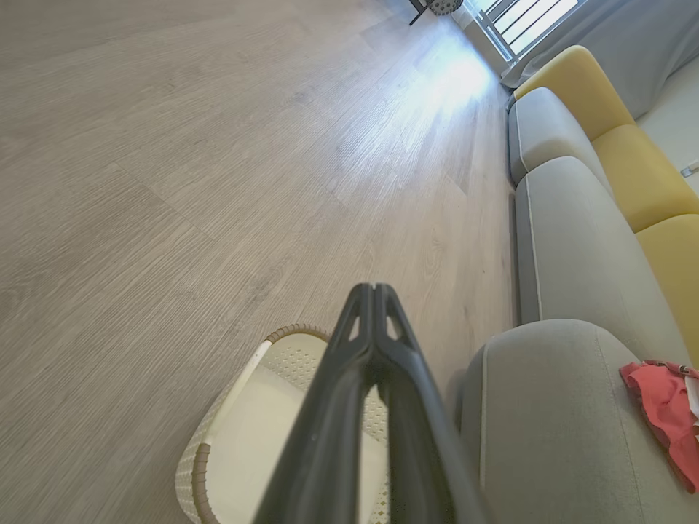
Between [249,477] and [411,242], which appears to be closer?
[249,477]

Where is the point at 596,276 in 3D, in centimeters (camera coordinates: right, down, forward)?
(70.7, 4.4, 95.9)

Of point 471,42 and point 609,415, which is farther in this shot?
point 471,42

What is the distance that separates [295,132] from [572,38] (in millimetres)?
3306

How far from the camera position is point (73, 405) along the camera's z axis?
0.405 metres

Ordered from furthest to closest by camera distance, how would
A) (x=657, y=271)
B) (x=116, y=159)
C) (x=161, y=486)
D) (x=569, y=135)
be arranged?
1. (x=569, y=135)
2. (x=657, y=271)
3. (x=116, y=159)
4. (x=161, y=486)

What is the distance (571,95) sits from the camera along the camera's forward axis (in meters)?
2.444

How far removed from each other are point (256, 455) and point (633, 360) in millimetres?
638

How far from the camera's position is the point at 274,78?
91.7 centimetres

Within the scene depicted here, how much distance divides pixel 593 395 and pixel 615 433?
0.061 m

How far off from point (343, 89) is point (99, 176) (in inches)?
31.67

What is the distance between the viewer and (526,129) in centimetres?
199.5

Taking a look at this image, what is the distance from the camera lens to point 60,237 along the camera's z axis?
47.0cm

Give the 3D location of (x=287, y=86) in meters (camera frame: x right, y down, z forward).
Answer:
(-0.162, -0.464, 0.940)

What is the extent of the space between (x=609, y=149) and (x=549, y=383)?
8.090ft

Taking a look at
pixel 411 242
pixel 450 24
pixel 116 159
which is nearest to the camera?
pixel 116 159

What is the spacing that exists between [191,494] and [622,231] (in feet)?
5.028

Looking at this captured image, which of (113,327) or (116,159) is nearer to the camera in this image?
(113,327)

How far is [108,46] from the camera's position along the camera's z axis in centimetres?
64.5

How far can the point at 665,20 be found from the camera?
98.77 inches

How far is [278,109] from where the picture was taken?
86.4cm

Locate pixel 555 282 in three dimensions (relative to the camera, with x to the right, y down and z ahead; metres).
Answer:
(0.640, 0.063, 1.060)

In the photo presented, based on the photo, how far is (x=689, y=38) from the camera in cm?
250.2
